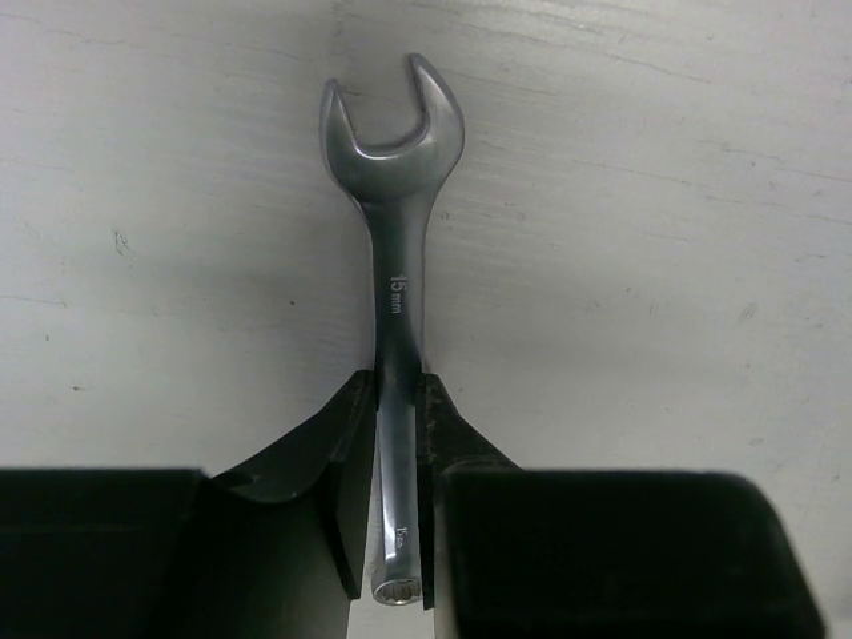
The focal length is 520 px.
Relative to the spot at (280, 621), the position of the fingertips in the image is higher.
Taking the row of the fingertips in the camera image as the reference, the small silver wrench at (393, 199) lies above it.
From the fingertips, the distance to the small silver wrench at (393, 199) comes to 5.4 centimetres.
